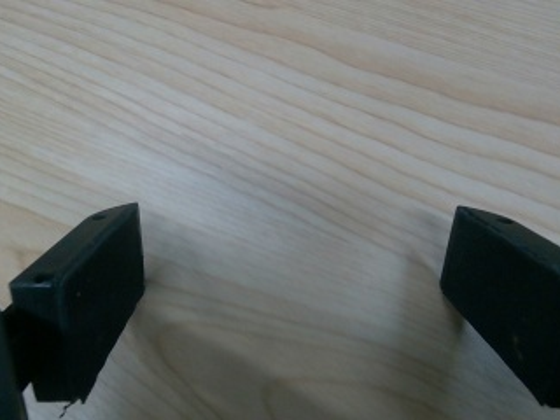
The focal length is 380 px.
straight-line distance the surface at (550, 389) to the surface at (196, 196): 0.090 m
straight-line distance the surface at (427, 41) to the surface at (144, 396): 0.154 m
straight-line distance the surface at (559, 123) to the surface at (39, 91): 0.179 m
